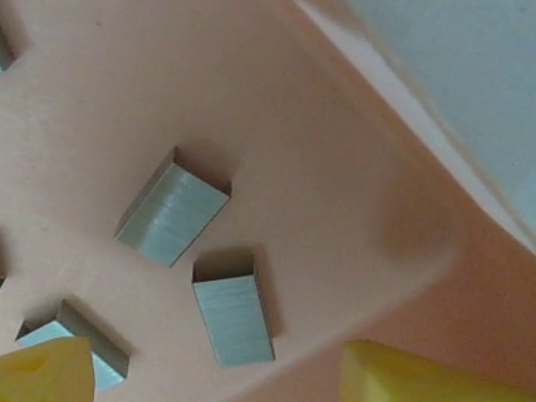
Determine the physical width of the staples at (172, 205). Measure in cm. Reply in plain English.
Maybe 1.3 cm.
What's the camera's distance to the staples at (172, 205) (cm)? Reply in plain English.
I'd estimate 9.5 cm.
